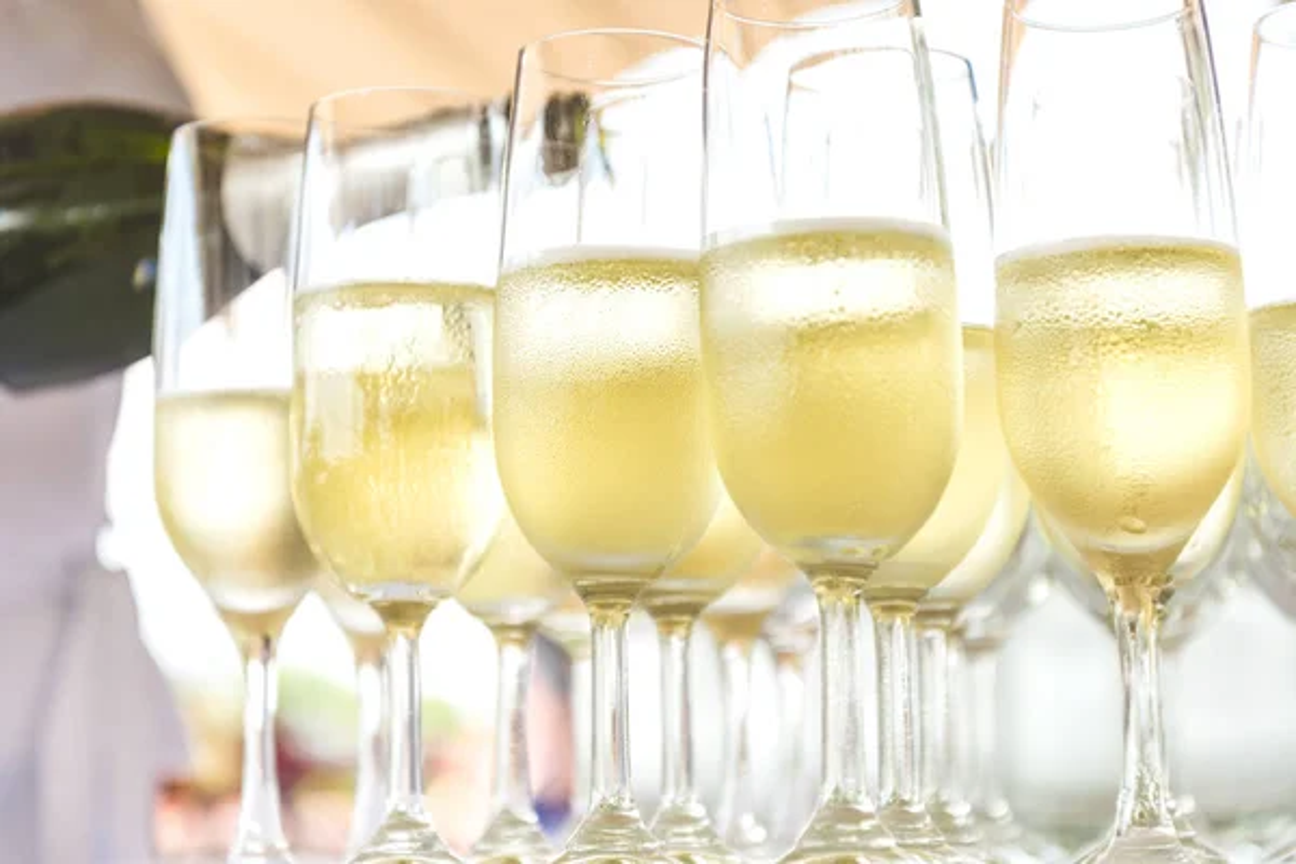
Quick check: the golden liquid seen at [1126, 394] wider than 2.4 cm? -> Yes
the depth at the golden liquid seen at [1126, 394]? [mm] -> ~614 mm
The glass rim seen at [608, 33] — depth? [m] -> ~0.722 m
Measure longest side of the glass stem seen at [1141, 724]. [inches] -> ~2.0 in
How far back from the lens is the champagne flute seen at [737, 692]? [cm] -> ~85.9 cm
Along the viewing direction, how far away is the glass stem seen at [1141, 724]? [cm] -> ~62.4 cm
